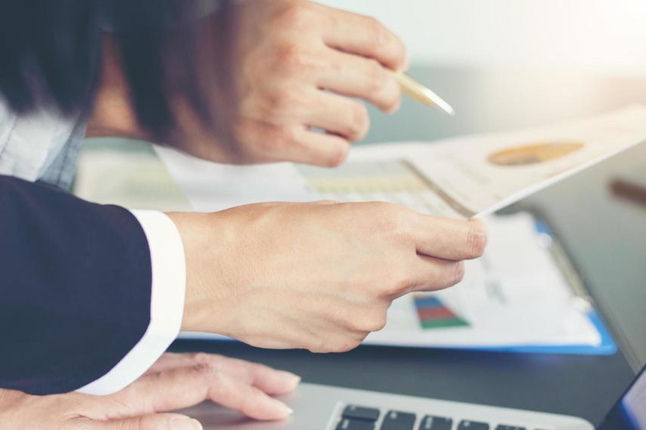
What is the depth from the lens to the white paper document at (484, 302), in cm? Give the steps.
Opposite edges: (364, 340), (613, 348)
Real size parallel to the image plane ≈ 20.8 cm
Apparent size = √((613 − 364)² + (348 − 340)²) = 249 px
Focal length ≈ 930 px
Depth = focal length × real size ÷ apparent size = 930 × 20.8 ÷ 249 = 77.7 cm
